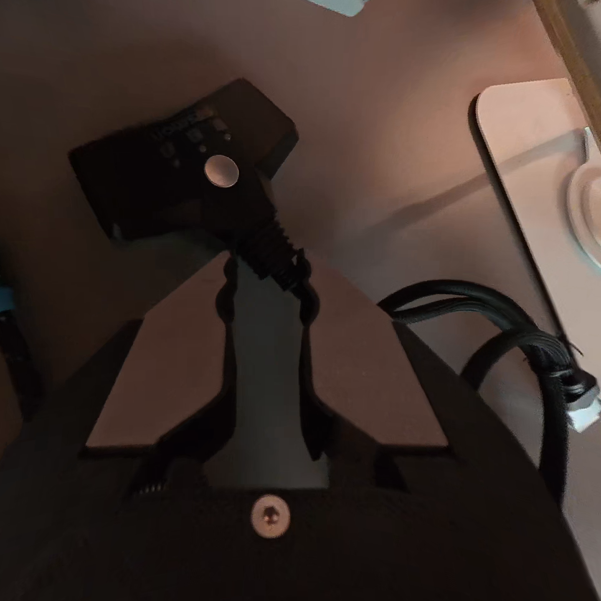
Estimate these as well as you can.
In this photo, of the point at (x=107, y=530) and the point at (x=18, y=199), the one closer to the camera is the point at (x=107, y=530).
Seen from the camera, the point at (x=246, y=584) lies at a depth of 1.7 inches.
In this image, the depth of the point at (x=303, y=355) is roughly 3.4 inches.
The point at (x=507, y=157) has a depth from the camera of 9.3 inches.
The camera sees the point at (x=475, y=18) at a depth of 9.9 inches.
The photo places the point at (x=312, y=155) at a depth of 7.0 inches.
